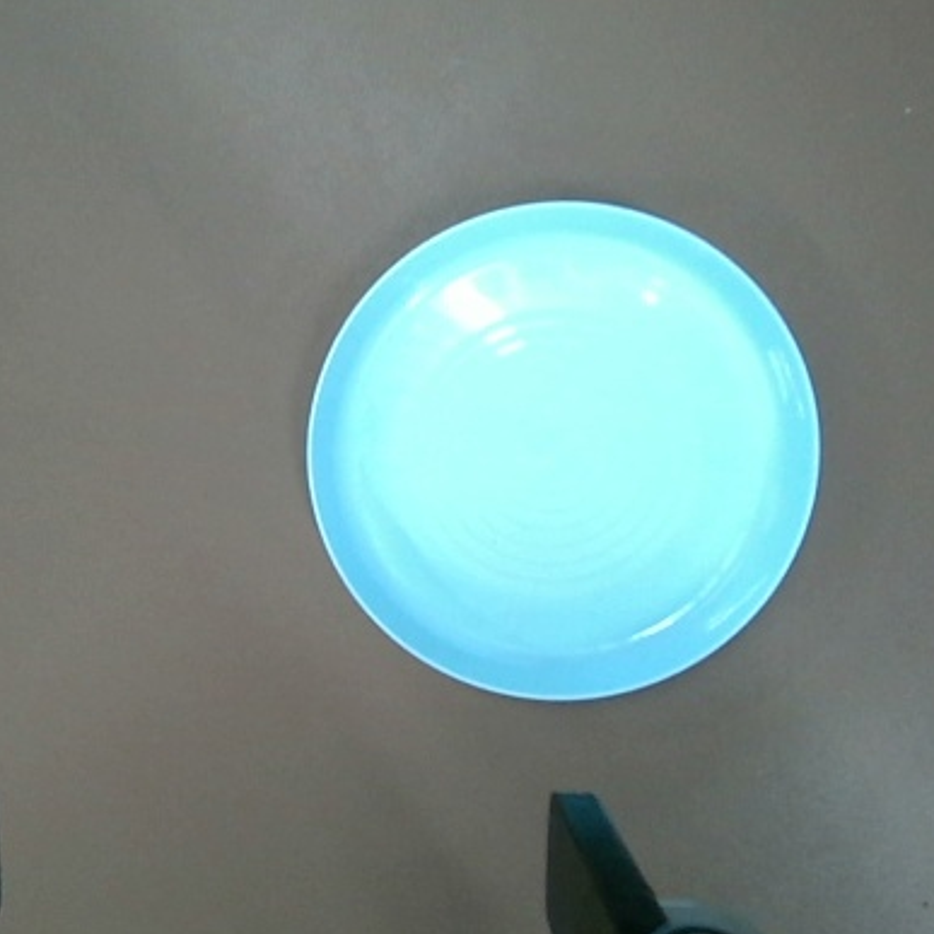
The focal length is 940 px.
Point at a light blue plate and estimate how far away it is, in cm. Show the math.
Pixel: (561, 433)
Opposite edges: (385, 629), (742, 272)
Size in the image = √((742 - 385)² + (629 - 272)²) = 505 px
Physical size ≈ 18.6 cm
Distance = focal length · physical size / size in the image = 940 · 18.6 / 505 = 34.6 cm
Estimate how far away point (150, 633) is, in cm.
40.0
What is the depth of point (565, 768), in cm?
37.2
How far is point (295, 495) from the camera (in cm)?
38.4
